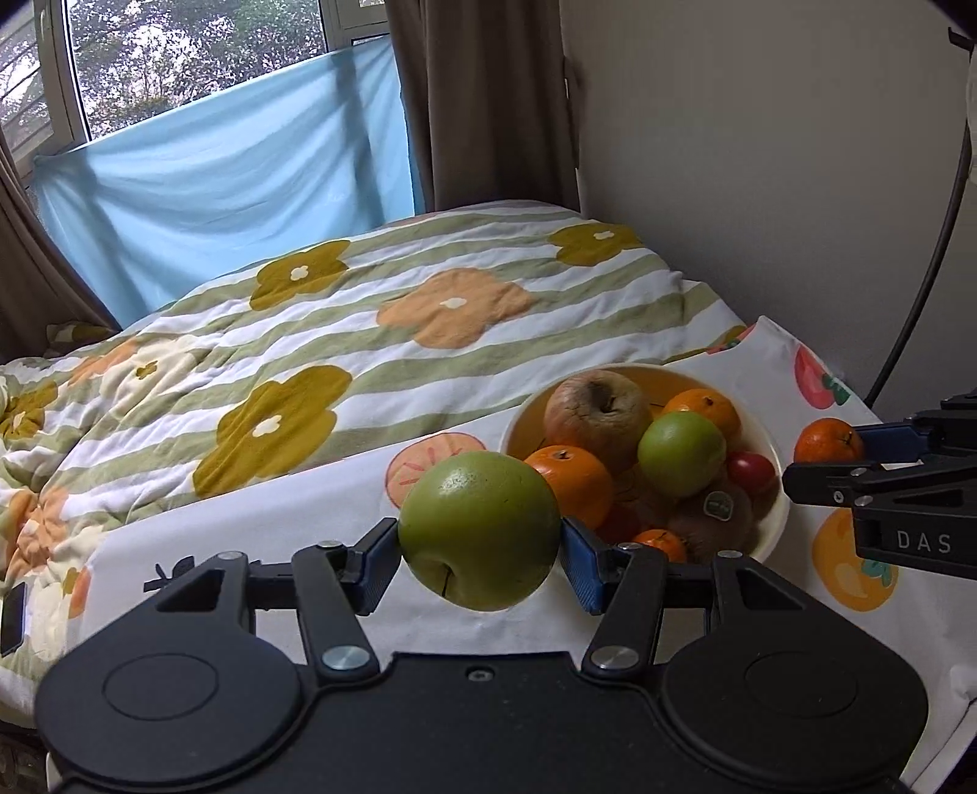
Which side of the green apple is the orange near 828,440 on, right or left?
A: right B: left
A
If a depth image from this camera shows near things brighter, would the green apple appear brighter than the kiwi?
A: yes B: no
A
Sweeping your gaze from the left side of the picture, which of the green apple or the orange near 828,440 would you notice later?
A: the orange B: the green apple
A
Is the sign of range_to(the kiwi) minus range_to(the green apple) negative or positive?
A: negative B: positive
B
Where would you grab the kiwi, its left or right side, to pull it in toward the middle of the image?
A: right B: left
B
